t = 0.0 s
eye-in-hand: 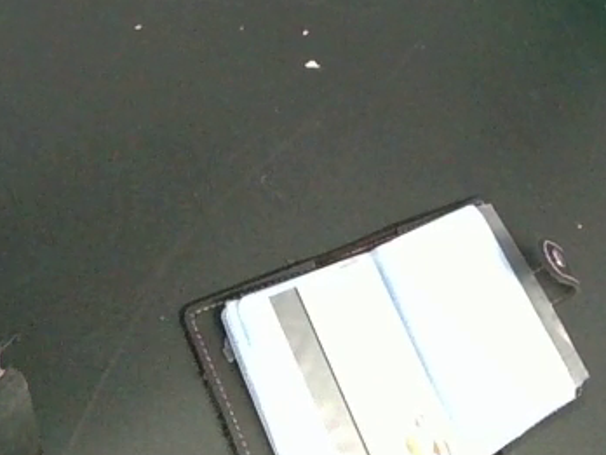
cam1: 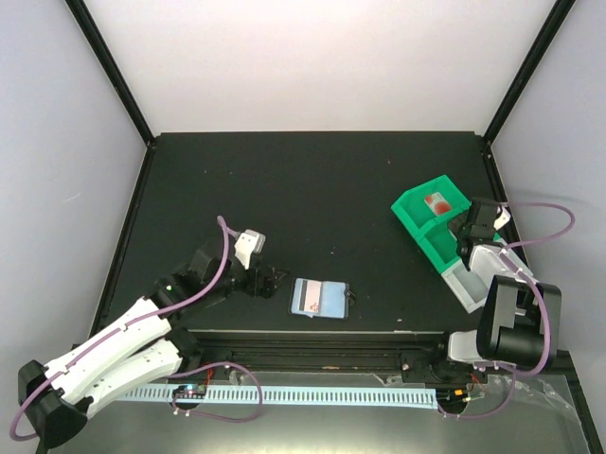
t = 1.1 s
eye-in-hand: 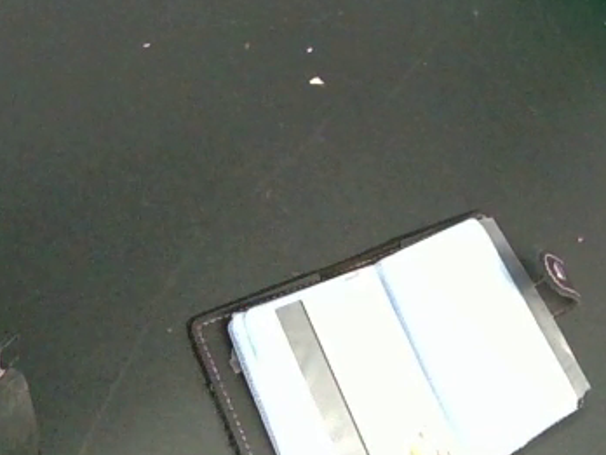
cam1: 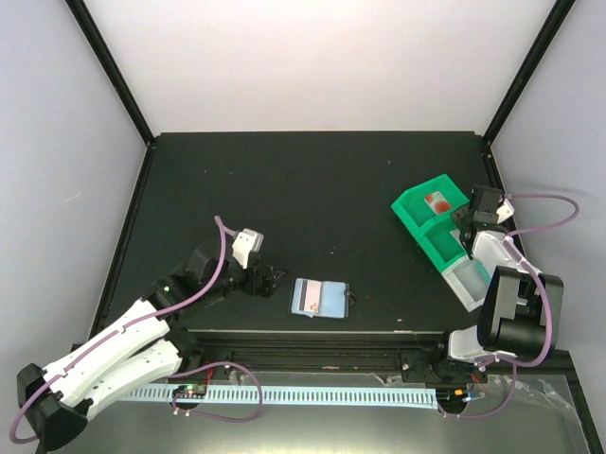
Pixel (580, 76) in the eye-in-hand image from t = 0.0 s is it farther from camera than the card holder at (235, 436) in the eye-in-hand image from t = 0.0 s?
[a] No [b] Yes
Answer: [b]
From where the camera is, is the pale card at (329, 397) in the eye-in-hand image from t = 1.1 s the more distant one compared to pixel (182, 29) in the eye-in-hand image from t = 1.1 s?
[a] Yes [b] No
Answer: [b]
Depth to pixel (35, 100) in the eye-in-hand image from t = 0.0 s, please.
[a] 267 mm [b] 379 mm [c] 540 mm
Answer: [a]
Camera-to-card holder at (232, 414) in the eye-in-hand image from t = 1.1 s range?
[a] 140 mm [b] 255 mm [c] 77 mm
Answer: [b]
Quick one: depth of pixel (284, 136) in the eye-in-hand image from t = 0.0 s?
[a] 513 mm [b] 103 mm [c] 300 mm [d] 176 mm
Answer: [c]
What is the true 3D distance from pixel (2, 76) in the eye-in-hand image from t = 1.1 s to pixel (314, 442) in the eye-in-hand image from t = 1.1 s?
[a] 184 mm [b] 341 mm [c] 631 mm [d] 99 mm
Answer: [a]
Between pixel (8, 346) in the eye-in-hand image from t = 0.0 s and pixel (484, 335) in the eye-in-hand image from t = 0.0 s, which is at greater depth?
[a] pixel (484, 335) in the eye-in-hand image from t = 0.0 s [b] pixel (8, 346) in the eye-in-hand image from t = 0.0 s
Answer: [a]
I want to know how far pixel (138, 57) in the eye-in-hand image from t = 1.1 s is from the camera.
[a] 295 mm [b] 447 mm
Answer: [a]
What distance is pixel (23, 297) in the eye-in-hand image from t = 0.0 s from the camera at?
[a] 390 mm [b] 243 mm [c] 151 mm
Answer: [b]
